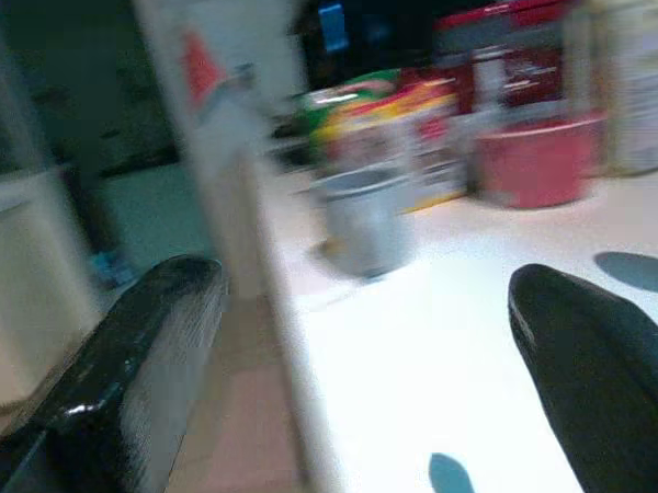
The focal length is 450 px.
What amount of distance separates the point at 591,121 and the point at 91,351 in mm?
509

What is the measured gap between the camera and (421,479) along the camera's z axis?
0.623 feet

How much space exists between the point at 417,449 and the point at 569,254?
229 mm

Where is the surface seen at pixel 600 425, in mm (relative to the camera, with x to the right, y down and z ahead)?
(42, 28, 70)

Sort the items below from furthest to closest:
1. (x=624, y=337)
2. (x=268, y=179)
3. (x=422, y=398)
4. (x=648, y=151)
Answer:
(x=268, y=179) → (x=648, y=151) → (x=422, y=398) → (x=624, y=337)

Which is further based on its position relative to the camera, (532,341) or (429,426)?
(429,426)

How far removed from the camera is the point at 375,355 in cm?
28.4

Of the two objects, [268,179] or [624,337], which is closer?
[624,337]

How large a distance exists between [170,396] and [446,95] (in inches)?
21.08

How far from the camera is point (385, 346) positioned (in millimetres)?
291

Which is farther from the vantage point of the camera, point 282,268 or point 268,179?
point 268,179

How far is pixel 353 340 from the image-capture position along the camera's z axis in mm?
306

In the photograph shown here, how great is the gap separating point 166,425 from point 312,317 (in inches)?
11.02

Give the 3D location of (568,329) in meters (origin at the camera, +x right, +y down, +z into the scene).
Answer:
(0.042, 0.015, 0.078)

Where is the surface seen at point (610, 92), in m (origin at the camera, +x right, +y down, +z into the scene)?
(0.308, -0.169, 0.486)

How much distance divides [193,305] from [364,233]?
0.32 metres

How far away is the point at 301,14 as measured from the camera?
2.512 ft

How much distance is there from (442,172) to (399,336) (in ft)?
1.00

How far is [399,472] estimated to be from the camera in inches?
7.70

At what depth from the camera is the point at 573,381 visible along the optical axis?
0.08m

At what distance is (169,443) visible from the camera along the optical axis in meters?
0.07

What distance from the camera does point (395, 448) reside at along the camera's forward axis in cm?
20.9

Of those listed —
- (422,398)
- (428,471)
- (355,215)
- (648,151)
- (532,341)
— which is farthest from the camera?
(648,151)
